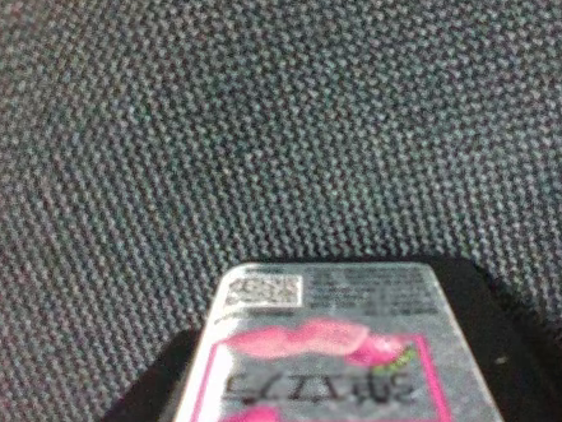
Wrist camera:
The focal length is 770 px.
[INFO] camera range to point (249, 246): 12.9 cm.
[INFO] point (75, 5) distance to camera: 12.1 cm.
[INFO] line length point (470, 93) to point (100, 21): 5.9 cm.
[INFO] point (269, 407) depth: 8.0 cm.
